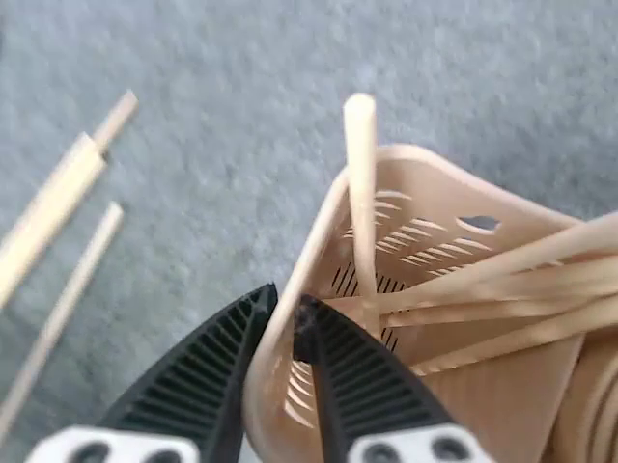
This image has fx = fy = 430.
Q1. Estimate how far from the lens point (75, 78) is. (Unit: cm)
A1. approximately 28.5 cm

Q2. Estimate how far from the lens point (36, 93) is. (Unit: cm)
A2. approximately 28.5 cm

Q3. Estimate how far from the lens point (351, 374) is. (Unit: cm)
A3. approximately 9.5 cm

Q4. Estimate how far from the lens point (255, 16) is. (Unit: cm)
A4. approximately 28.3 cm

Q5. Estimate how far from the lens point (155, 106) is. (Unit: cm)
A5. approximately 28.0 cm

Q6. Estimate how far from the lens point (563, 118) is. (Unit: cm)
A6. approximately 26.3 cm

